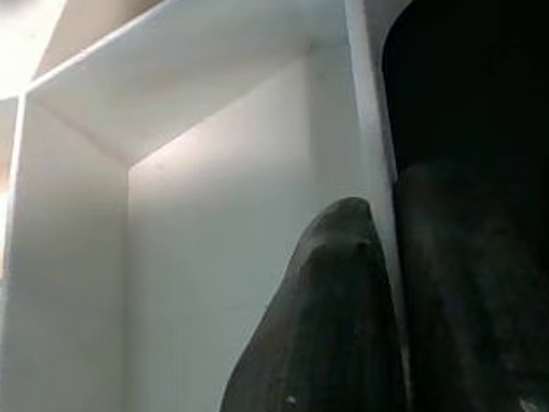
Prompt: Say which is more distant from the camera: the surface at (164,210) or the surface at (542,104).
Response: The surface at (164,210)

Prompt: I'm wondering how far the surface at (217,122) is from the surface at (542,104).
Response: 6.0 centimetres

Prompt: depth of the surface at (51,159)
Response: 12.6 centimetres

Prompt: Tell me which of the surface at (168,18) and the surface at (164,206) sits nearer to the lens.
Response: The surface at (168,18)

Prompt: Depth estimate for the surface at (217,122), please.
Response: 13.9 centimetres

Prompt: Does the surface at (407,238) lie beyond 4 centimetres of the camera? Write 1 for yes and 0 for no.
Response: 1

